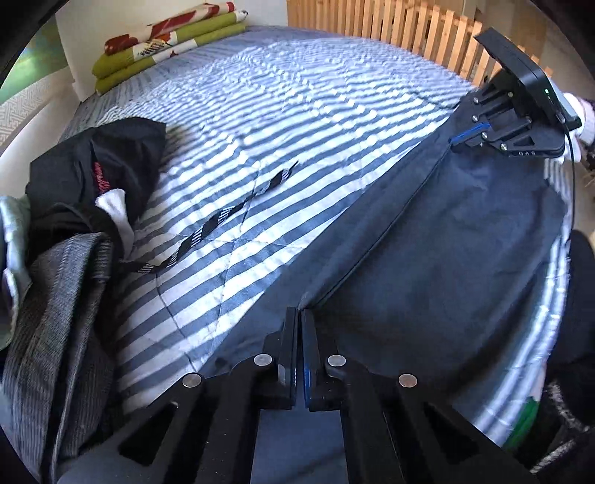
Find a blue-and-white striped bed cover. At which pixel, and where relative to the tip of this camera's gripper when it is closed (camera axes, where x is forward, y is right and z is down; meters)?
[297,130], offset (0.112, -0.001, -0.178)

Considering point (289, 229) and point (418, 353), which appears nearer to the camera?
point (418, 353)

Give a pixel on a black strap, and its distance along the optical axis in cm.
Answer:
(222, 220), 18.6 cm

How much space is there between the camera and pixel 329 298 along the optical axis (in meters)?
0.14

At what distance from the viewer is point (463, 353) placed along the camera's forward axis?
124 millimetres

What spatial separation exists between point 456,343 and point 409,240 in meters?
0.09

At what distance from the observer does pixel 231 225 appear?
18.5 centimetres

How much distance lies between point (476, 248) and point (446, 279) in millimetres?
51

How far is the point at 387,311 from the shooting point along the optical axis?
14.1 cm

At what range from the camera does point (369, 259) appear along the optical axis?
0.15m

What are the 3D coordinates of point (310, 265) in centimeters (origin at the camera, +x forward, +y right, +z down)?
(13.8, 0.7, 0.8)

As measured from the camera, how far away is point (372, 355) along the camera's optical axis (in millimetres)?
128

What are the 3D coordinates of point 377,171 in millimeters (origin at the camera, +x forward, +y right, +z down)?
(211, 79, -82)

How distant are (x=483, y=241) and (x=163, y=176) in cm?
33.6

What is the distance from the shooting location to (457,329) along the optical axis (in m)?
0.13

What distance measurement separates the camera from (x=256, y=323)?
127mm

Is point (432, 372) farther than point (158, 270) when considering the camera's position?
No

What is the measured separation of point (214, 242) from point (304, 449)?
0.544ft
